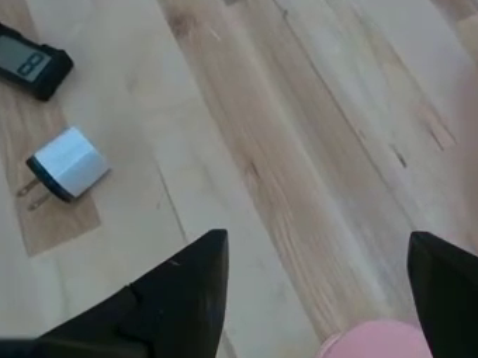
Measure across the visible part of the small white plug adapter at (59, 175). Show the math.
Actual span ≈ 3.4 cm
Edges: (38, 150), (78, 197)
Span in the image = √((78 − 38)² + (197 − 150)²) = 62 px
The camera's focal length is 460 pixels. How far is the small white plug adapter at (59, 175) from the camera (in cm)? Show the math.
Distance = focal length × actual span / span in the image = 460 × 3.4 / 62 = 25.2 cm
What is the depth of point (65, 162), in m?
0.257
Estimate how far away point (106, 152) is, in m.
0.290
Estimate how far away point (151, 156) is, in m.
0.288
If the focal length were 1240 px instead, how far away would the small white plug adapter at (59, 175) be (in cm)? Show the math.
Distance = focal length × actual span / span in the image = 1240 × 3.4 / 62 = 68.0 cm
